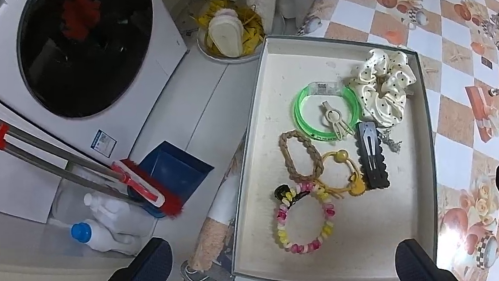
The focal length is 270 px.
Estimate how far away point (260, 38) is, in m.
1.028
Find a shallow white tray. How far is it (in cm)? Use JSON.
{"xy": [367, 249], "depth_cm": 27.5}
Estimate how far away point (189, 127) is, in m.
0.974
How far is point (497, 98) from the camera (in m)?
0.330
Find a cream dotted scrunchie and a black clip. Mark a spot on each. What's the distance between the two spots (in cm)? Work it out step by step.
Cream dotted scrunchie: pixel (385, 87), depth ≈ 30.3 cm
Black clip: pixel (374, 157), depth ≈ 29.9 cm
Gap across the image ≈ 8.8 cm
Depth gap = 30.3 - 29.9 = 0.4 cm
Distance = sqrt(gap across the image^2 + depth gap^2) = sqrt(8.8^2 + 0.4^2) = 8.8 cm
